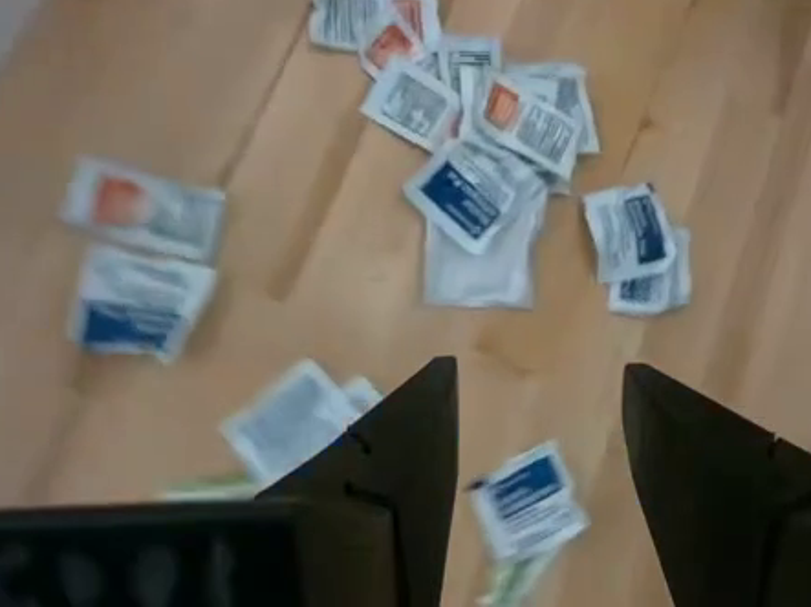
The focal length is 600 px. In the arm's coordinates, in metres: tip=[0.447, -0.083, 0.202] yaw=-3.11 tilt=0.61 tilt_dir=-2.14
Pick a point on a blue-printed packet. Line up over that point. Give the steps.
Blue-printed packet: at (145, 295)
Where the gripper would land: (373, 377)
Error right in the picture ≈ -0.098 m
Error up in the picture ≈ 0.036 m
Picture right, in the arm's axes = (cos(yaw), sin(yaw)) = (cos(-3.11), sin(-3.11)) = (-1.000, -0.032)
Picture up, in the arm's axes = (-sin(yaw), cos(yaw)) = (0.032, -1.000)
Move = error right × picture right + error up × picture up = -0.098 × (-1.000, -0.032) + 0.036 × (0.032, -1.000) = (0.099, -0.033) m
Target = tip + move = (0.447, -0.083) + (0.099, -0.033) = (0.546, -0.116) m
Length of the move = √(0.099² + (-0.033)²) = 0.104 m
Already lined up (within 0.02 m)? 0.104 ≥ 0.02, so no
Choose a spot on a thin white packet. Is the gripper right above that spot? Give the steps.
Thin white packet: at (412, 105)
Where the gripper would land: (373, 377)
Error right in the picture ≈ 0.012 m
Error up in the picture ≈ 0.131 m
Picture right, in the arm's axes = (cos(yaw), sin(yaw)) = (cos(-3.11), sin(-3.11)) = (-1.000, -0.032)
Picture up, in the arm's axes = (-sin(yaw), cos(yaw)) = (0.032, -1.000)
Move = error right × picture right + error up × picture up = 0.012 × (-1.000, -0.032) + 0.131 × (0.032, -1.000) = (-0.008, -0.131) m
Target = tip + move = (0.447, -0.083) + (-0.008, -0.131) = (0.439, -0.214) m
Length of the move = √((-0.008)² + (-0.131)²) = 0.131 m
Lined up (within 0.02 m)? 0.131 ≥ 0.02, so no
